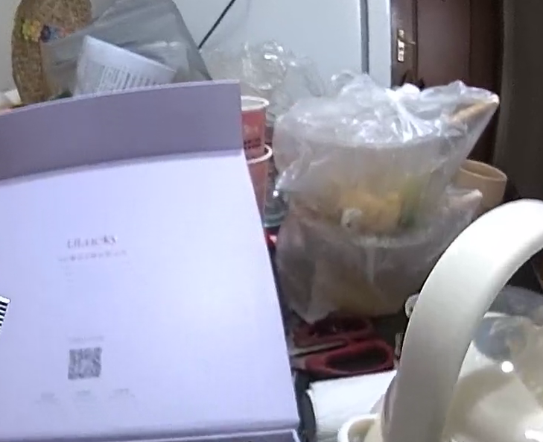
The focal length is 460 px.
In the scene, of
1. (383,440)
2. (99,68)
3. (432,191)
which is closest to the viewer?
(383,440)

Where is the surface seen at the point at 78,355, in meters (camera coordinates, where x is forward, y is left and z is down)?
(0.227, 0.105, 0.072)

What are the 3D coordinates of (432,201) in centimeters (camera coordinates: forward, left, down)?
(36.7, -13.3, -2.2)

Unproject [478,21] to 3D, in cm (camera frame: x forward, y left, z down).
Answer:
(317.8, -168.6, -167.1)

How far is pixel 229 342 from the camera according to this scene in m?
0.243

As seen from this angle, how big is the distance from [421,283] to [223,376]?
244mm

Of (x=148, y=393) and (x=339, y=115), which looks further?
(x=339, y=115)

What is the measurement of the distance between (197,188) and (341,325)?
16.7 cm

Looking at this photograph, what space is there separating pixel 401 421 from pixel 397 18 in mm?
3786

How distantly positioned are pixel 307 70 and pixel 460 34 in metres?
3.308

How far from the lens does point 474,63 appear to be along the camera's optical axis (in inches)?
131.01

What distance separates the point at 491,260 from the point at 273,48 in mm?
560

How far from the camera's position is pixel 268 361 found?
0.238 metres

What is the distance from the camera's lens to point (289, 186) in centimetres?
33.0

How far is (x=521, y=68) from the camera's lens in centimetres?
290.7

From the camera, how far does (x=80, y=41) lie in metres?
0.487

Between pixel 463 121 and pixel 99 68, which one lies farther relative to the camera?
pixel 99 68

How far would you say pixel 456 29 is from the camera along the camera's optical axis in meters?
3.255

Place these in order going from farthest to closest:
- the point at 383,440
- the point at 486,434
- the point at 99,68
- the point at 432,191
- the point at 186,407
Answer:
the point at 99,68 → the point at 432,191 → the point at 186,407 → the point at 383,440 → the point at 486,434

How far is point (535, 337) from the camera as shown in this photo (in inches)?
4.87

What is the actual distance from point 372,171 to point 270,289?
0.124 meters

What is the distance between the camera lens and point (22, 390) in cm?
20.9

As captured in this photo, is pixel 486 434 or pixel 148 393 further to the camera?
pixel 148 393
